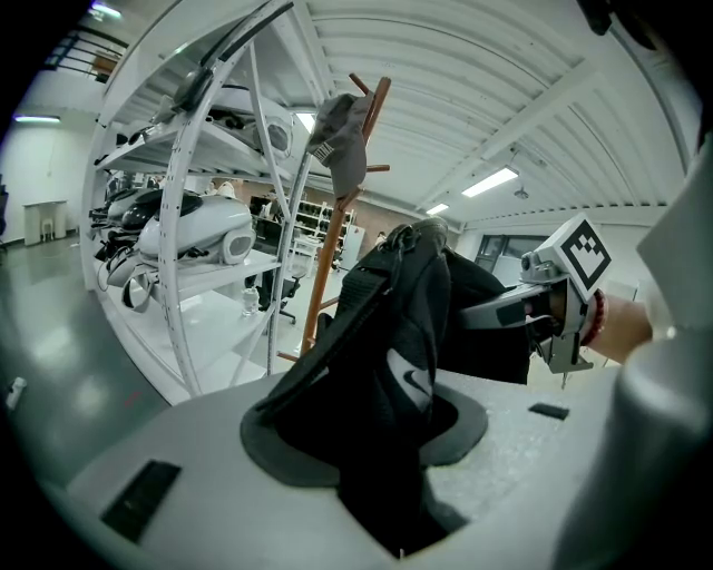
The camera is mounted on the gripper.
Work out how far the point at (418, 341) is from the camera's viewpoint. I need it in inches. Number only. 3.1
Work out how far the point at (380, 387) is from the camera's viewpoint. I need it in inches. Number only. 3.0
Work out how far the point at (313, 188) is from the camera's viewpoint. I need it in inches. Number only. 186.9
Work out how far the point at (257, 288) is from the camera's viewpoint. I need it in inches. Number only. 61.2
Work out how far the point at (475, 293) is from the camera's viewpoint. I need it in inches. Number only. 6.4
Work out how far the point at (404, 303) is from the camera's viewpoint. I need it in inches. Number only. 3.4
